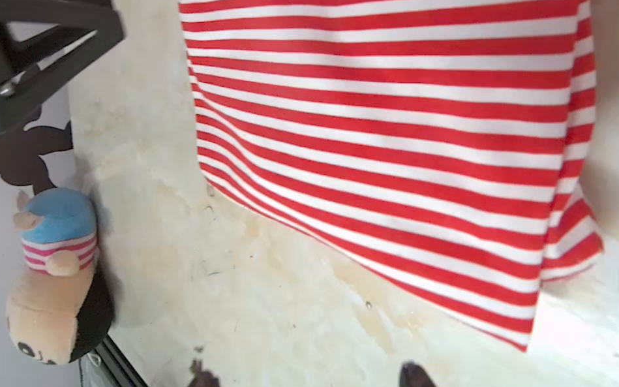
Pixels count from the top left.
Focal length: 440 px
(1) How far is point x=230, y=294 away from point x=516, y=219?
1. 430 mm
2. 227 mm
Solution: 2.
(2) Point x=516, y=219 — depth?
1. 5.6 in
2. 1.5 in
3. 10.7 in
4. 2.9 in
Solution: 1.
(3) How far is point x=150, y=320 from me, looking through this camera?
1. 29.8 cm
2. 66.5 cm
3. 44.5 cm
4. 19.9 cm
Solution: 3.
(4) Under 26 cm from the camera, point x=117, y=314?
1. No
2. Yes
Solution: 1.
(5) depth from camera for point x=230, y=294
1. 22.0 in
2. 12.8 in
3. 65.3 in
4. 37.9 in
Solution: 2.
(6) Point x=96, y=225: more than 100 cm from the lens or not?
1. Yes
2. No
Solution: 2.
